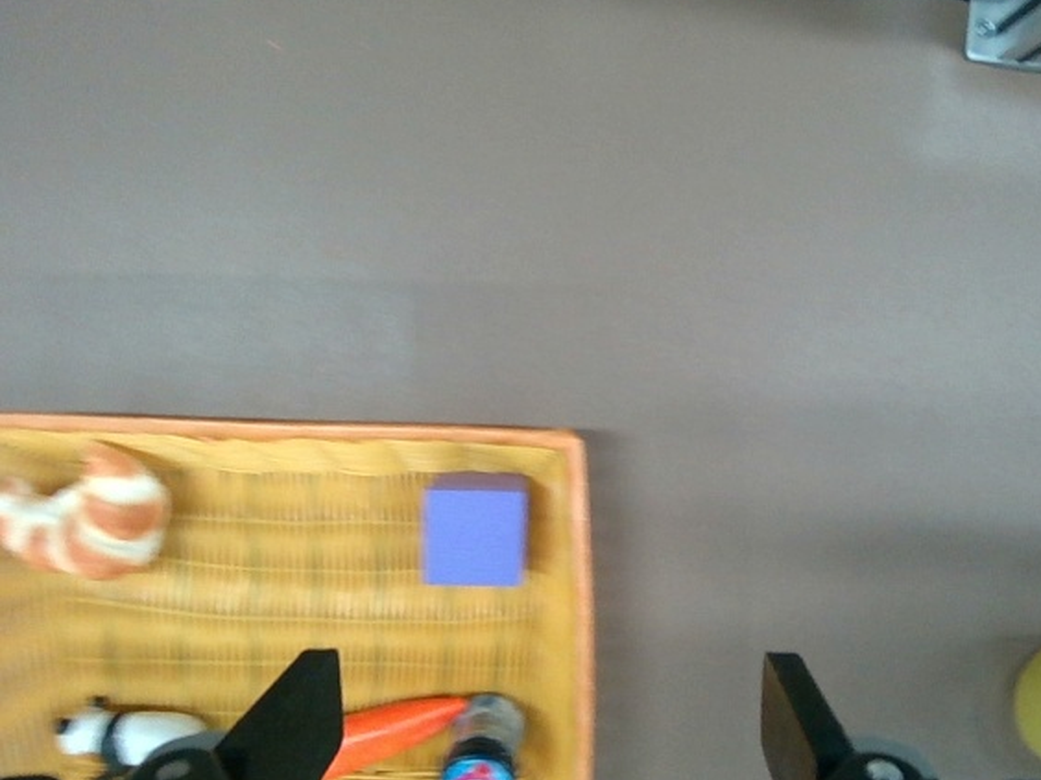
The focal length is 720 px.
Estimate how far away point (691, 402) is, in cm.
50.8
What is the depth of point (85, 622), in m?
0.49
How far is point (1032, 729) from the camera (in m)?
0.52
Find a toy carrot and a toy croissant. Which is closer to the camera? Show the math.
Toy carrot: at (384, 727), depth ≈ 48.4 cm
Toy croissant: at (83, 509), depth ≈ 43.7 cm
Comparison: 43.7 < 48.4
Answer: toy croissant
